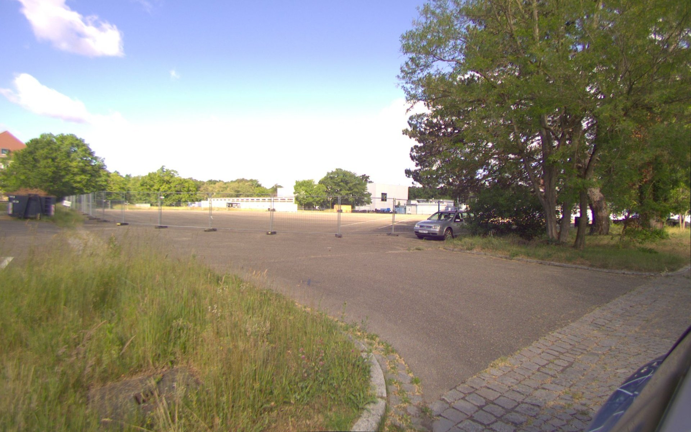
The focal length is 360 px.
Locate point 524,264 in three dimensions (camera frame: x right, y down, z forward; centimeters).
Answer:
(533, 146, 1038)

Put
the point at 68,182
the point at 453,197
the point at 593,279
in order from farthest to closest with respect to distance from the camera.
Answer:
the point at 68,182, the point at 453,197, the point at 593,279

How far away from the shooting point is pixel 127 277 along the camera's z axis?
18.0 feet

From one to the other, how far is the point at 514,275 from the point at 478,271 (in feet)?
2.61

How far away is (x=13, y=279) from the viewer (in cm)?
363

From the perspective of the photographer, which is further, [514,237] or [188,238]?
[188,238]

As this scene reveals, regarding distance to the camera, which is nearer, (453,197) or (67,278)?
(67,278)

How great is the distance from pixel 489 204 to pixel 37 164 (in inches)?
2871

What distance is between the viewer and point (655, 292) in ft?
24.0

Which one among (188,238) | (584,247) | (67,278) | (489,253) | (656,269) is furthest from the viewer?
(188,238)

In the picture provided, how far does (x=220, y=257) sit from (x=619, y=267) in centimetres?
1108

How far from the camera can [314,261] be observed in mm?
9669

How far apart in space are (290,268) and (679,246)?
1579cm

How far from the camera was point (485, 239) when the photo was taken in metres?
13.3

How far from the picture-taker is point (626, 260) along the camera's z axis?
1020 cm

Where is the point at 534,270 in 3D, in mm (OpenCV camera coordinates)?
(4970, 1448, 9153)

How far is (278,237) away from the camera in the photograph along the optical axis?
1624cm

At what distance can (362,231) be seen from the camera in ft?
70.2

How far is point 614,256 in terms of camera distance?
10.9 meters

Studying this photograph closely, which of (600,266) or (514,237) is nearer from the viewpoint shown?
(600,266)

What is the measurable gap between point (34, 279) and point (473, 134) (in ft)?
41.2

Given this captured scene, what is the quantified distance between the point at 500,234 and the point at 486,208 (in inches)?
54.2

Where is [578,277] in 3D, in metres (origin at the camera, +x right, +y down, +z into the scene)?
(5.56, 1.47, 8.37)
